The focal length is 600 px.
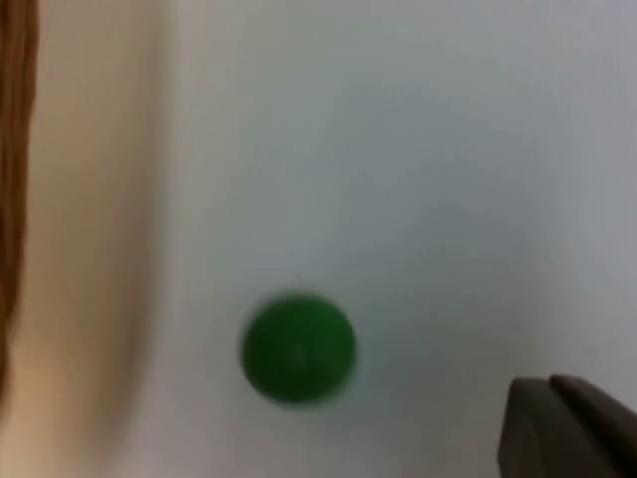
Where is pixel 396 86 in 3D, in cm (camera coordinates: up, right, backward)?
(7.8, 3.6, -27.8)

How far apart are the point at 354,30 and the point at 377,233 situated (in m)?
0.104

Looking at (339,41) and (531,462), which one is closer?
(531,462)

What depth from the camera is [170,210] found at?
292 mm

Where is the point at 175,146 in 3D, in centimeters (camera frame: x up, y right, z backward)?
(5.4, -7.0, -30.1)

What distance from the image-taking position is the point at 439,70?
0.273 meters

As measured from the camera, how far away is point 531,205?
0.244 meters

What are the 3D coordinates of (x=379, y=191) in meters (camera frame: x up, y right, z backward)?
(0.028, 0.027, -0.266)

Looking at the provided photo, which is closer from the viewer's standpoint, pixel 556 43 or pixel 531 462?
pixel 531 462

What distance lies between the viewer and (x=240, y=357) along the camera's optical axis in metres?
0.262

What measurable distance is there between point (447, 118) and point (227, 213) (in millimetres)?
109

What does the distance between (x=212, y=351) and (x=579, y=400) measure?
185 millimetres

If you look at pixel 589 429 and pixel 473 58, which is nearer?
pixel 589 429

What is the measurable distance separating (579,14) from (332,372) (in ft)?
0.600

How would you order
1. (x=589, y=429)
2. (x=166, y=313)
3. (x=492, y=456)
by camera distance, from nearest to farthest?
(x=589, y=429), (x=492, y=456), (x=166, y=313)

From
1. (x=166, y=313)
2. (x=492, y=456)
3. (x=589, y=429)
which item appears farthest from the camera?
(x=166, y=313)

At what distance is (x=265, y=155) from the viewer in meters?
0.289

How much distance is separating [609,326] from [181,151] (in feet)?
0.672

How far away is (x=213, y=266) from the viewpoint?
0.280 m

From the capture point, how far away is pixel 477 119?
0.261 metres

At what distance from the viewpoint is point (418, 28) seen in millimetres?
282

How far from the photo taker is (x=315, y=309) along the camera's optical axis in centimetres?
24.1

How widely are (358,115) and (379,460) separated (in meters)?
0.151
